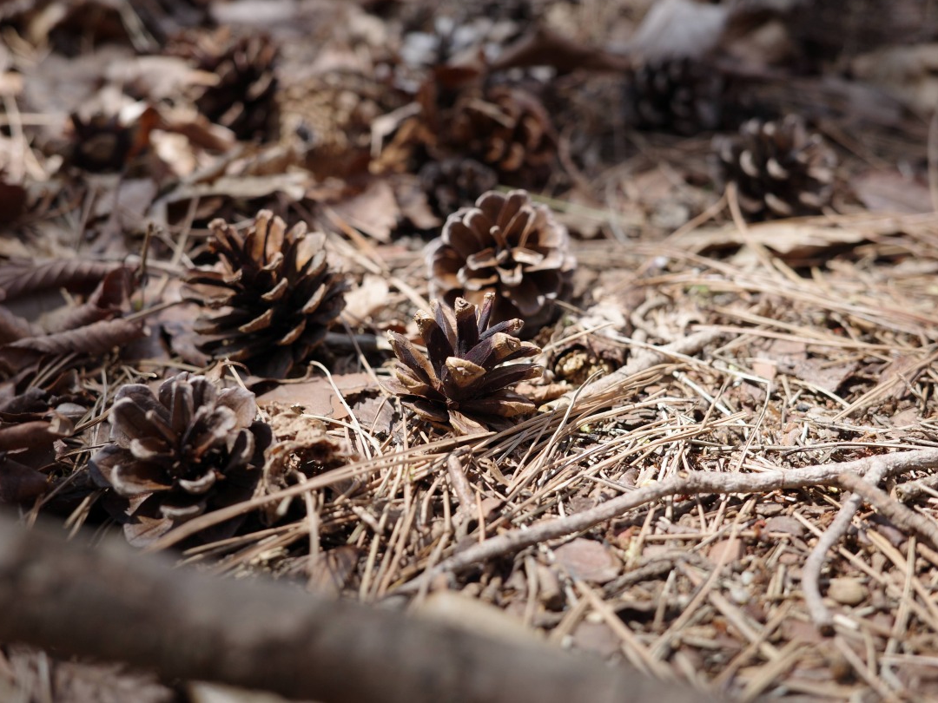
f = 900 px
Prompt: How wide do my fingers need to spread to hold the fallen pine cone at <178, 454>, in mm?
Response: 49 millimeters.

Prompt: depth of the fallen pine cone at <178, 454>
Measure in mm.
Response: 252 millimeters.

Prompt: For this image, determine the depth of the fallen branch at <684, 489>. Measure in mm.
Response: 246 millimeters.

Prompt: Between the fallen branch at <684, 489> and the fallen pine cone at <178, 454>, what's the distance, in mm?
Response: 140 millimeters.

